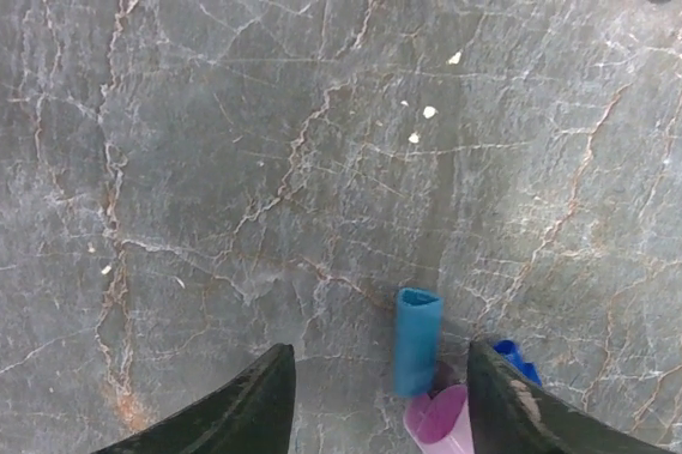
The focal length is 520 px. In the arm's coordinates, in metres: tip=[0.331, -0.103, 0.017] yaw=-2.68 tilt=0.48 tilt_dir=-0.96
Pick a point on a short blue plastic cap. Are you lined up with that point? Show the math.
Short blue plastic cap: pixel (417, 343)
Where the gripper would land: (382, 340)
Error right in the picture ≈ 0.010 m
Error up in the picture ≈ 0.003 m
Picture right, in the arm's axes = (cos(yaw), sin(yaw)) = (cos(-2.68), sin(-2.68)) = (-0.895, -0.445)
Picture up, in the arm's axes = (-sin(yaw), cos(yaw)) = (0.445, -0.895)
Move = error right · picture right + error up · picture up = 0.010 · (-0.895, -0.445) + 0.003 · (0.445, -0.895) = (-0.008, -0.007) m
Target = tip + move = (0.331, -0.103) + (-0.008, -0.007) = (0.323, -0.110) m
Distance to move = √((-0.008)² + (-0.007)²) = 0.011 m
Lined up (within 0.02 m)? 0.011 < 0.02, so yes
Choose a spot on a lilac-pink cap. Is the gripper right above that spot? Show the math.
Lilac-pink cap: pixel (448, 441)
Where the gripper would land: (382, 340)
Error right in the picture ≈ 0.020 m
Error up in the picture ≈ -0.020 m
Picture right, in the arm's axes = (cos(yaw), sin(yaw)) = (cos(-2.68), sin(-2.68)) = (-0.895, -0.445)
Picture up, in the arm's axes = (-sin(yaw), cos(yaw)) = (0.445, -0.895)
Move = error right · picture right + error up · picture up = 0.020 · (-0.895, -0.445) + (-0.020) · (0.445, -0.895) = (-0.027, 0.009) m
Target = tip + move = (0.331, -0.103) + (-0.027, 0.009) = (0.304, -0.094) m
Distance to move = √((-0.027)² + 0.009²) = 0.028 m
Lined up (within 0.02 m)? 0.028 ≥ 0.02, so no
